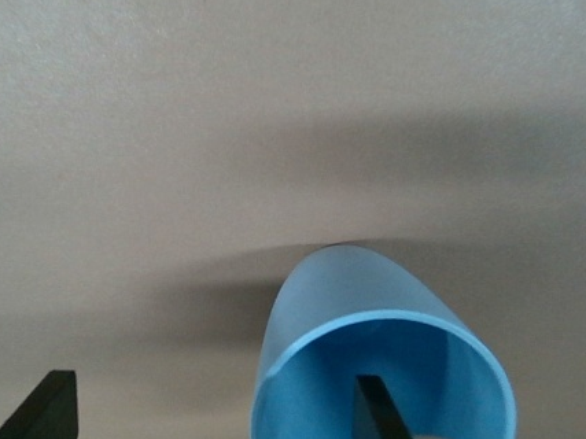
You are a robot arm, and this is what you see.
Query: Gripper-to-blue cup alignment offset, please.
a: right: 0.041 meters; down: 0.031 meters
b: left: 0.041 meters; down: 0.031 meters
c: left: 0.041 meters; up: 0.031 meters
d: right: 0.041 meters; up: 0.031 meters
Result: d
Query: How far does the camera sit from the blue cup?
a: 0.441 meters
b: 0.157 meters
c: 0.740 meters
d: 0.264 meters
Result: b
